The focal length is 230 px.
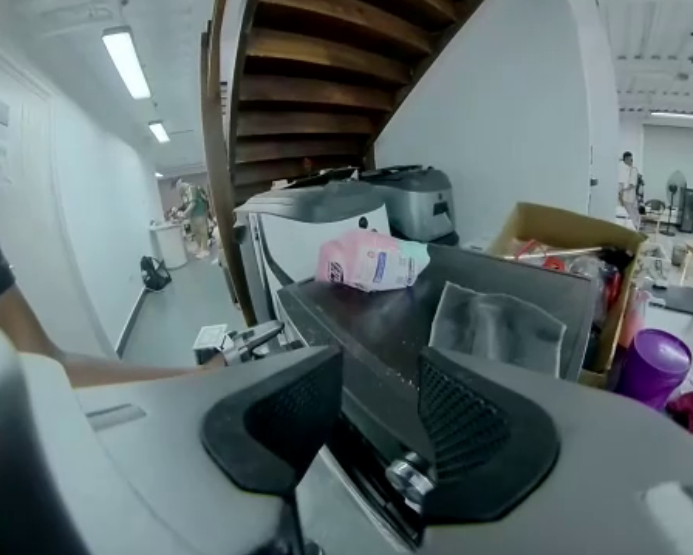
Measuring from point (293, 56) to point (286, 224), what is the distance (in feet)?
3.02

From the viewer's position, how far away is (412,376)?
0.30 m

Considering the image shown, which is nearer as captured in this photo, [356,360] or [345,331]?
[356,360]

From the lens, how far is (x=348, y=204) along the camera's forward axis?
0.82 m

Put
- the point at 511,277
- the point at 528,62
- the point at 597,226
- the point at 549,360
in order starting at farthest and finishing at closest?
the point at 528,62 > the point at 597,226 > the point at 511,277 > the point at 549,360

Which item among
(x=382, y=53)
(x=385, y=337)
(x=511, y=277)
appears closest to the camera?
(x=385, y=337)

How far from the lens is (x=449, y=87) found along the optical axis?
3.615ft

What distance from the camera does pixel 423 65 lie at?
3.708ft

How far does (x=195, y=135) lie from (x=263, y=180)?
3.03 metres

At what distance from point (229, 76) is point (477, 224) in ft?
5.81

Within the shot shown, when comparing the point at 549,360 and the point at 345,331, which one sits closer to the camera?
the point at 549,360

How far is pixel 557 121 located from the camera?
29.41 inches

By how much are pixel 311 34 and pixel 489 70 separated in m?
1.05

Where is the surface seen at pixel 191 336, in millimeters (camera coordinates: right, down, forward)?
(-1387, 556, 1963)

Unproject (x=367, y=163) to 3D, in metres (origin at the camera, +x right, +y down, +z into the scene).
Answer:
(0.180, -1.084, 2.036)

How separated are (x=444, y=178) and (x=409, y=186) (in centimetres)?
27.7

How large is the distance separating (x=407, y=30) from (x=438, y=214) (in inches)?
45.57

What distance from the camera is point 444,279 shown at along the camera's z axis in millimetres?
526

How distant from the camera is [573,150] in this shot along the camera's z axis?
30.02 inches

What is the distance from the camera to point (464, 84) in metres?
1.02

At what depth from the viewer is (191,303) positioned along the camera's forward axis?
8.189 feet

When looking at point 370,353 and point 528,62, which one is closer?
point 370,353

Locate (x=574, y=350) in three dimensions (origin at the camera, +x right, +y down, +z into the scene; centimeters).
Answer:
(32.1, 12.3, 24.5)
